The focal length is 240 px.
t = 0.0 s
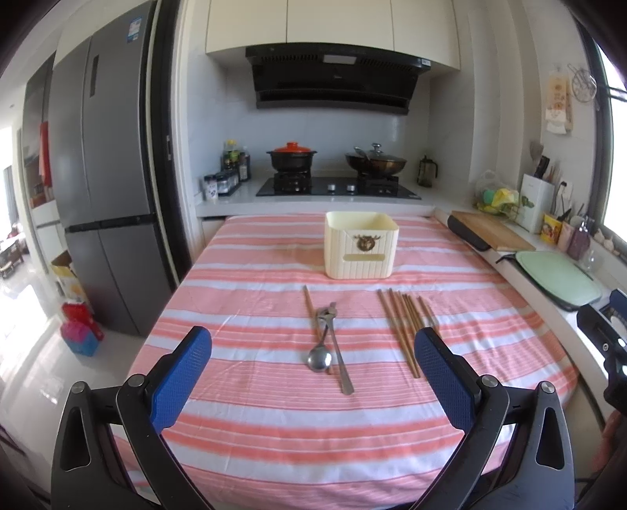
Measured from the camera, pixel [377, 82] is 1027 mm away.
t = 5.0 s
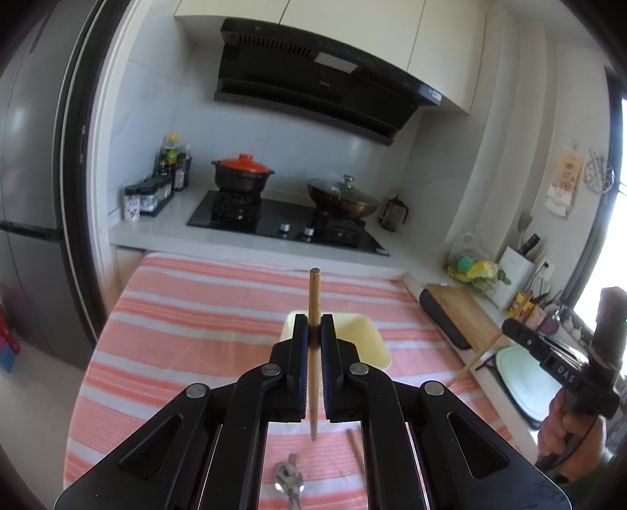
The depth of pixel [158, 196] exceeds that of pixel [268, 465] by 470 mm.
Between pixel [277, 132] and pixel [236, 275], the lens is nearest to pixel [236, 275].
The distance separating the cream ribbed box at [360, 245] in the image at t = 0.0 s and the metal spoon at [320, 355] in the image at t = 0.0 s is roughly 262 mm.
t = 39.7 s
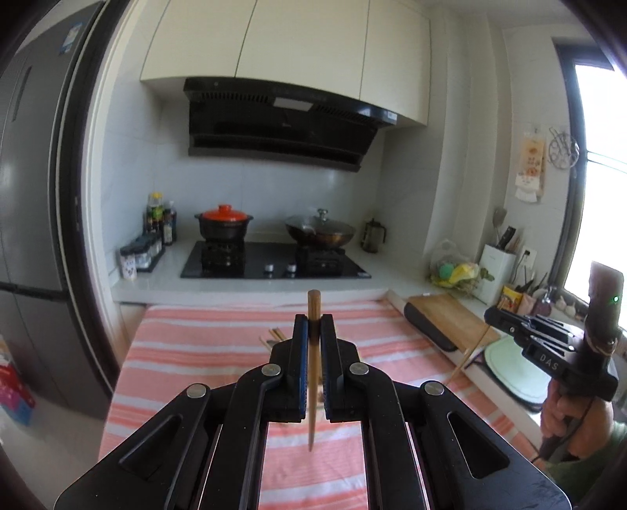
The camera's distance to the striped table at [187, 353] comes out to 517 mm.
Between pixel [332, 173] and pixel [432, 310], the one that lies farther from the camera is pixel [332, 173].
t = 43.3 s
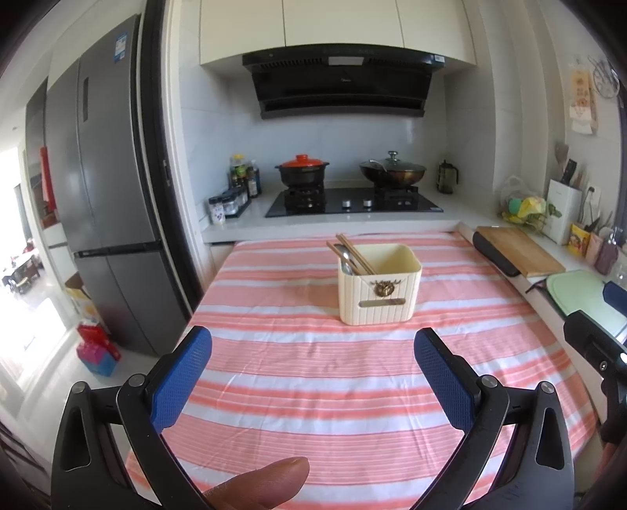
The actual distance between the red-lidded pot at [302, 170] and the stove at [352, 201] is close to 264 mm.
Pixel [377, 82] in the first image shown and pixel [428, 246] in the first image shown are 970 mm apart.
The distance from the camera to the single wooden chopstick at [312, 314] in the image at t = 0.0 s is 463 mm.
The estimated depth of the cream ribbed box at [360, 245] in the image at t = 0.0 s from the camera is 524 mm.
